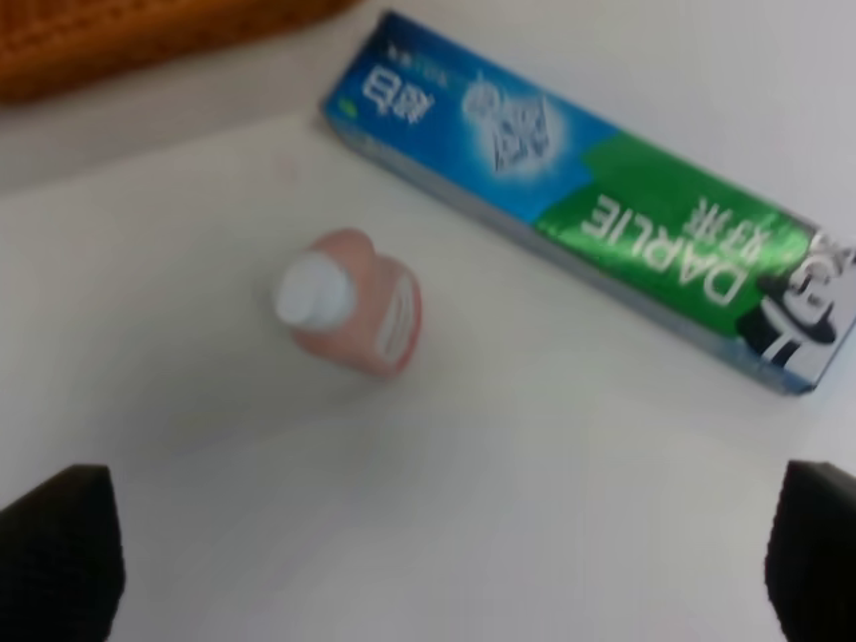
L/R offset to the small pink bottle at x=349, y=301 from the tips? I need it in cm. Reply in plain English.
In the left-right direction, the small pink bottle at x=349, y=301 is displaced from the claw by 3.1 cm to the left.
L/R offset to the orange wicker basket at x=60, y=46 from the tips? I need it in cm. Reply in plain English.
In the left-right direction, the orange wicker basket at x=60, y=46 is displaced from the claw by 15.3 cm to the left.
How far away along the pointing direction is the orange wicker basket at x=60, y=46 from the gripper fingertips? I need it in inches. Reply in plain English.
Along the gripper's pointing direction, the orange wicker basket at x=60, y=46 lies ahead of the fingertips by 10.0 in.
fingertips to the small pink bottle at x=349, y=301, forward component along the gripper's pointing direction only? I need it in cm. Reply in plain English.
The small pink bottle at x=349, y=301 lies ahead of the gripper tips, along the gripper axis, by 16.8 cm.
